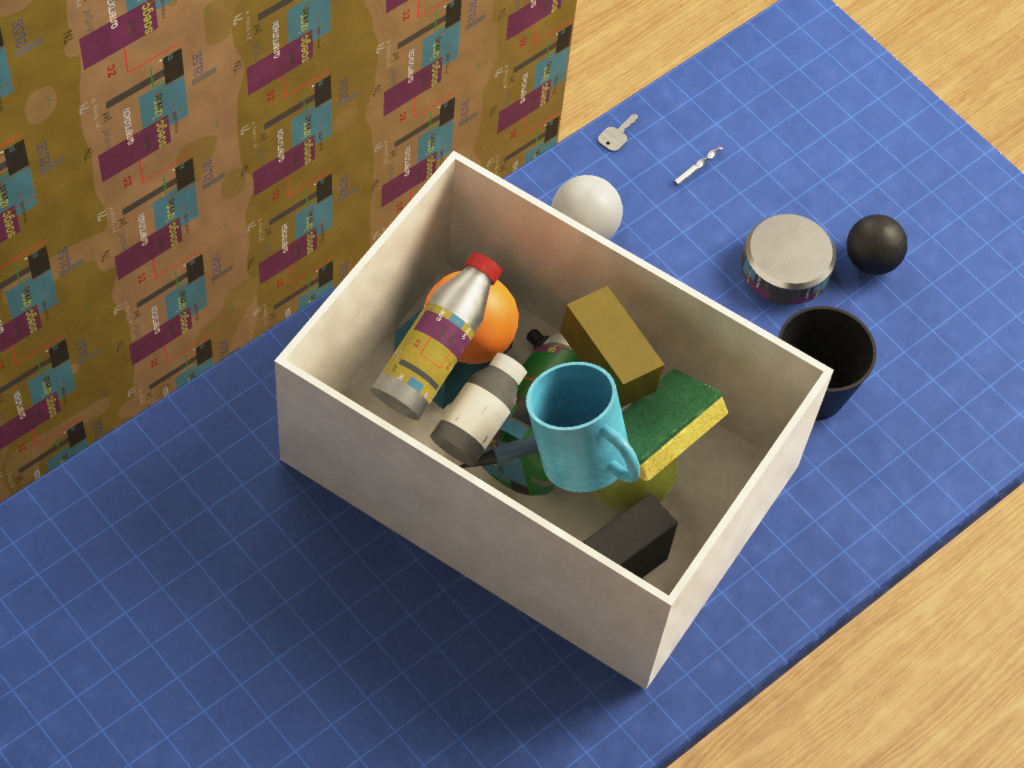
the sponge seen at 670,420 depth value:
6 feet
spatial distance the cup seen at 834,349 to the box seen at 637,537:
1 foot
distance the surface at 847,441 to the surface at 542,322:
1 foot
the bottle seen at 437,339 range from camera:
6 feet
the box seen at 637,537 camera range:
6 feet
